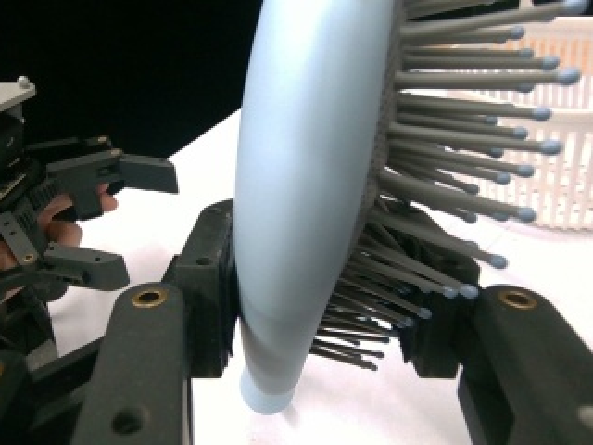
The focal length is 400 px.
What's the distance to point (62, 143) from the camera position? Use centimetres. Depth: 26.4 cm.
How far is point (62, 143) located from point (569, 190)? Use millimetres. About 314 mm, straight-line.
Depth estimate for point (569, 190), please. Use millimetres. Close to 230 mm.
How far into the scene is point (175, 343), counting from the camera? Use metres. Somewhere near 0.060 m.
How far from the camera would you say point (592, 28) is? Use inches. Somewhere near 10.0 in.
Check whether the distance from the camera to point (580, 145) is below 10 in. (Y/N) Y
